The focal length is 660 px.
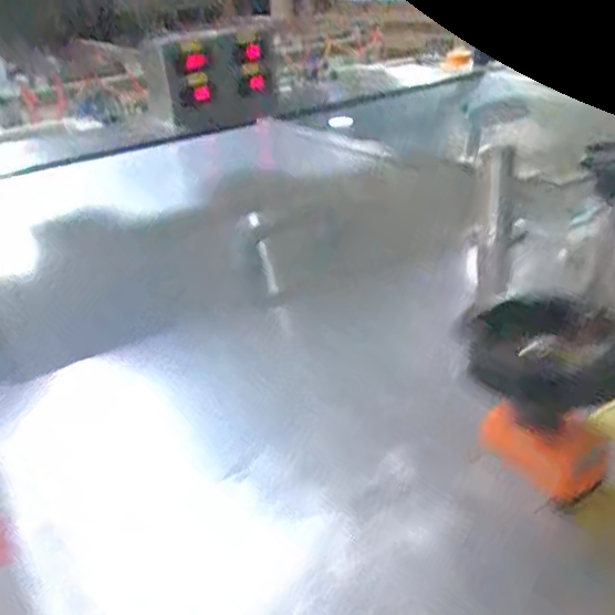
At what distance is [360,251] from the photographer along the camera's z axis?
830 millimetres

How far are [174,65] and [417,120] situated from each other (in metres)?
0.551

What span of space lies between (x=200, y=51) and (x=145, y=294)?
0.643 meters

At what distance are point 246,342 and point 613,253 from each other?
0.423 m

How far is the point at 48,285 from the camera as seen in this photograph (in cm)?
75.8

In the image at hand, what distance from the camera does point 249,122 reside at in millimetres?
1385

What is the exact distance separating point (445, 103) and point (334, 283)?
0.868m

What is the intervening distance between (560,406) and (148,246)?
0.668 meters

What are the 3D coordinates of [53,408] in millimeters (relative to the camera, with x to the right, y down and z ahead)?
(-221, 88, 572)

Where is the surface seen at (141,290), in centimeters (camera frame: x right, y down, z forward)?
(-22.6, -2.3, 89.0)

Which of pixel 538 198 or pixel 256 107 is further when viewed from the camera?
pixel 256 107

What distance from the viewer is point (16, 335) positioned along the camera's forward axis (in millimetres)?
721

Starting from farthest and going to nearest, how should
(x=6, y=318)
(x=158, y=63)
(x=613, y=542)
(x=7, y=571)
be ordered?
1. (x=158, y=63)
2. (x=6, y=318)
3. (x=7, y=571)
4. (x=613, y=542)

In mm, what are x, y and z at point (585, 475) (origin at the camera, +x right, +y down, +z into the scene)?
(161, 97, 380)

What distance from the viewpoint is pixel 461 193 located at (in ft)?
2.758

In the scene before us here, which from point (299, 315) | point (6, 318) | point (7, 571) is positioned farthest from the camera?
point (299, 315)

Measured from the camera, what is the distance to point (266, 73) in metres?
1.404

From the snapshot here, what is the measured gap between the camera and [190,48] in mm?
1299

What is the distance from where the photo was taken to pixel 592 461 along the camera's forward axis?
0.381 meters

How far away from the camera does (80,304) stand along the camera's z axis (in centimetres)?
80.7

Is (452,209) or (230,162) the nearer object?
(452,209)

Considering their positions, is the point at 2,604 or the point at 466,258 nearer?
the point at 2,604

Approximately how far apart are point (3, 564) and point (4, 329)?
0.279 metres
